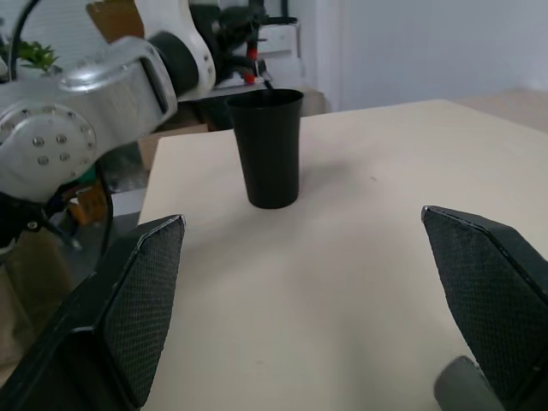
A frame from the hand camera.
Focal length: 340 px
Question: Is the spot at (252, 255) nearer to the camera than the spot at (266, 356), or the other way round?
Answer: The spot at (266, 356).

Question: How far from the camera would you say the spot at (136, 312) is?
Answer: About 2.6 inches.

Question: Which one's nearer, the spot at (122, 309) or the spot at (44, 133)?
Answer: The spot at (122, 309).

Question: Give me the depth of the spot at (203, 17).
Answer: About 10.9 inches.

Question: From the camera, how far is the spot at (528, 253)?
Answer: About 2.6 inches.

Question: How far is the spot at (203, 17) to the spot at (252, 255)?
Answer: About 8.1 inches.

